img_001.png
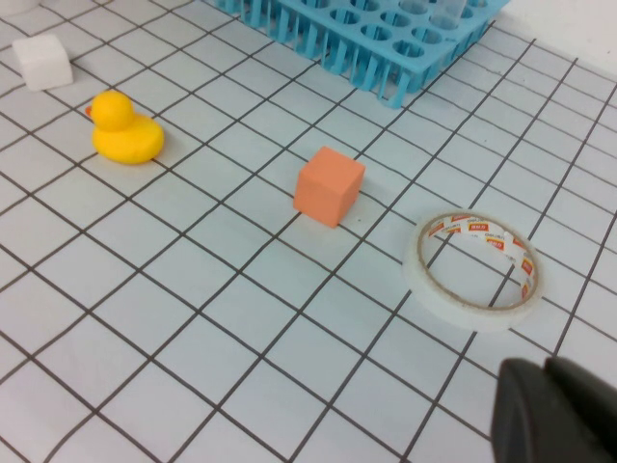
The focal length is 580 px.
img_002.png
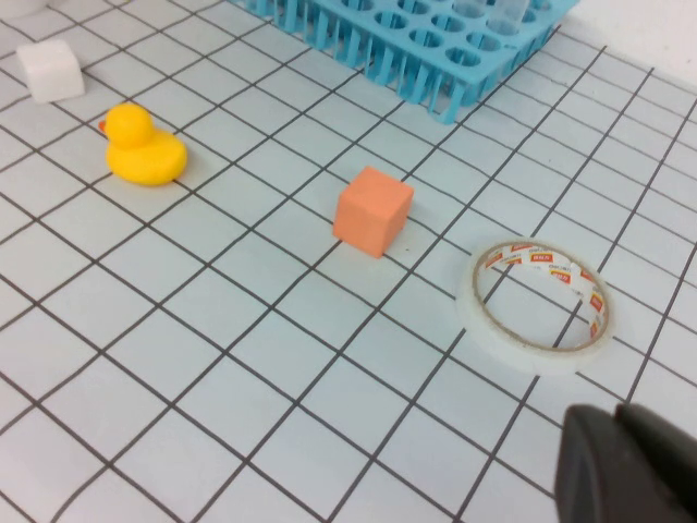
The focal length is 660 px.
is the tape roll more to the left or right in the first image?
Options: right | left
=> right
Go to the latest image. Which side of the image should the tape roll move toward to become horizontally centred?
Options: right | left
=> left
